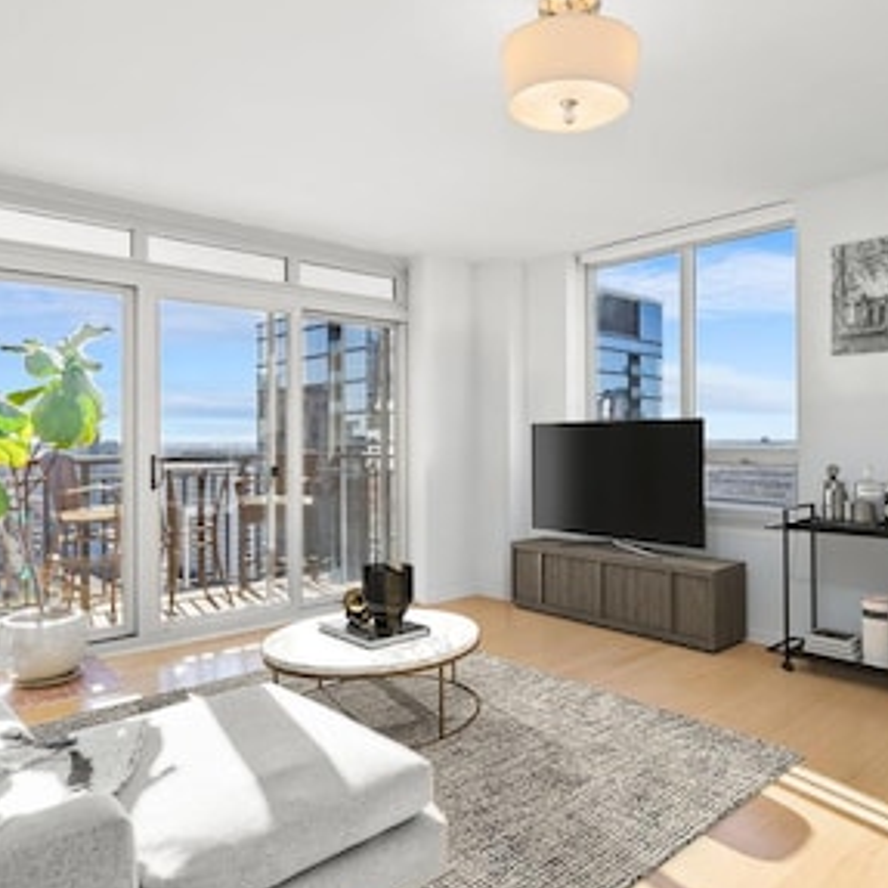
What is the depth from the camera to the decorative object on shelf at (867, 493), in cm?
380.9
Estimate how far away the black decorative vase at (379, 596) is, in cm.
316.8
